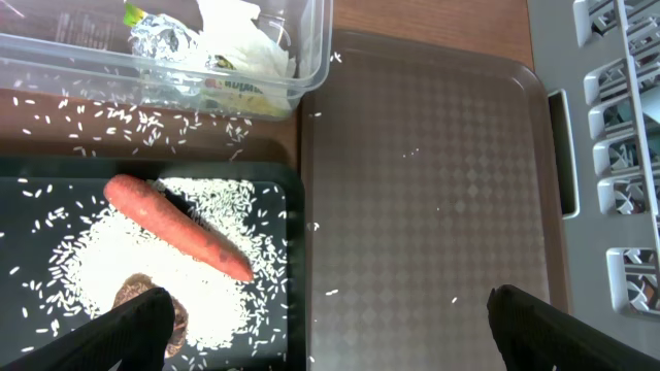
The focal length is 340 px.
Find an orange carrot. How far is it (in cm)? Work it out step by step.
Position in the image: (145, 206)
Edge pixels: (109, 180), (248, 281)
Size in the image = √((248 − 109)² + (281 − 180)²) = 172 px
Real size ≈ 13.2 cm
Depth = focal length × real size / size in the image = 340 × 13.2 / 172 = 26.1 cm
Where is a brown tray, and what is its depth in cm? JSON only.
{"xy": [429, 171], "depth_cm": 35.6}
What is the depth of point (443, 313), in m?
0.333
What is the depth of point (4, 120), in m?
0.264
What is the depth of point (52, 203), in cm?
26.0
